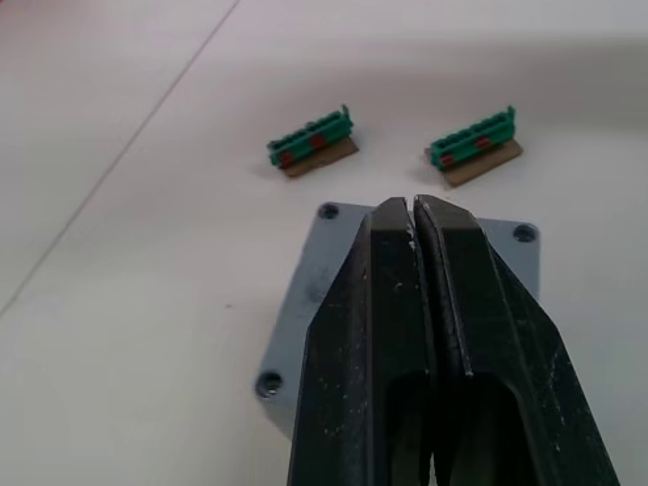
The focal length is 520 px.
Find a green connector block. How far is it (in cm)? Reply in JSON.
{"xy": [493, 132], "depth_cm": 26.7}
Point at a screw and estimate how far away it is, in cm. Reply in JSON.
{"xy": [525, 233], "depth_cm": 17.3}
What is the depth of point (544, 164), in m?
0.27
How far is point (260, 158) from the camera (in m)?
0.29
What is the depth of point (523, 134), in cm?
28.2
